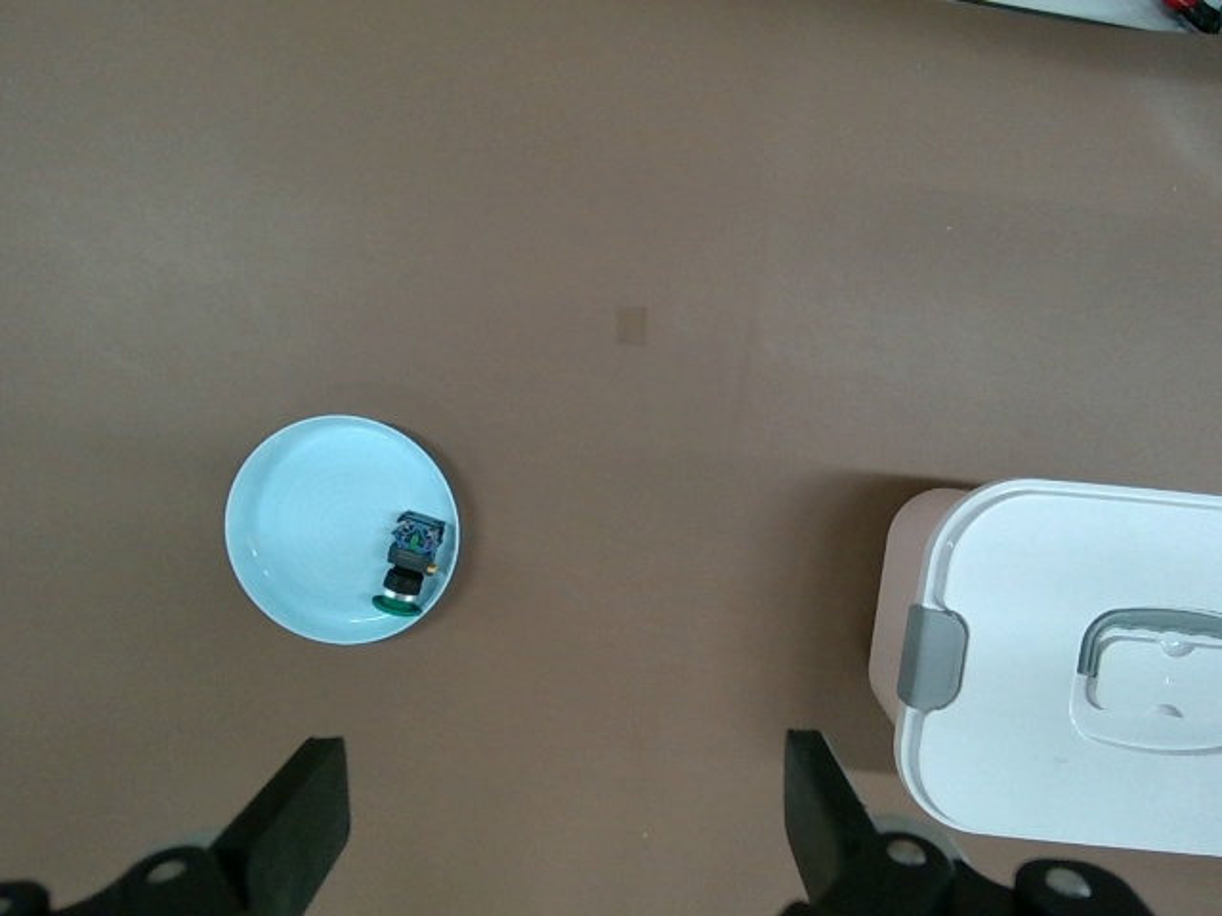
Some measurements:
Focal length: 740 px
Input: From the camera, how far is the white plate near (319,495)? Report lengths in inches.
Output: About 23.3 in
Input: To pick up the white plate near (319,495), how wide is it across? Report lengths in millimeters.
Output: About 183 mm
